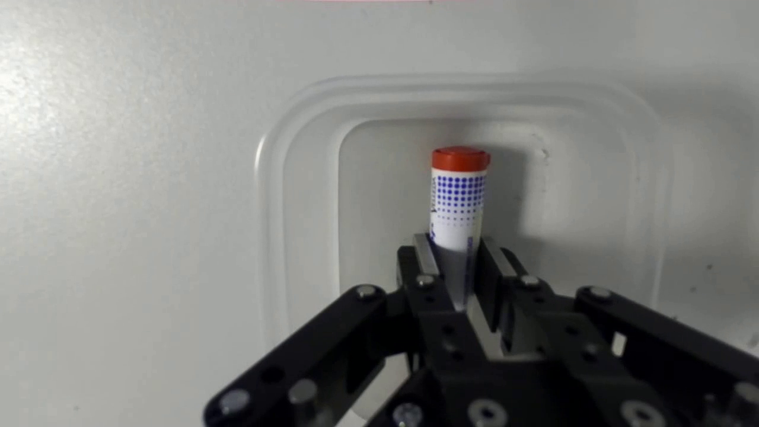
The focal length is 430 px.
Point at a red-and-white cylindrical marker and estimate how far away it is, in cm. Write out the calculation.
Position in the image: (459, 162)
Opposite edges: (430, 224), (480, 230)
Size in the image = √((480 - 430)² + (230 - 224)²) = 50 px
Actual size ≈ 1.8 cm
Depth = focal length · actual size / size in the image = 430 · 1.8 / 50 = 15.5 cm
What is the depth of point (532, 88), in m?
0.16
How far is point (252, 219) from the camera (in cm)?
18.4
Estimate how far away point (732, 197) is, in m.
0.17
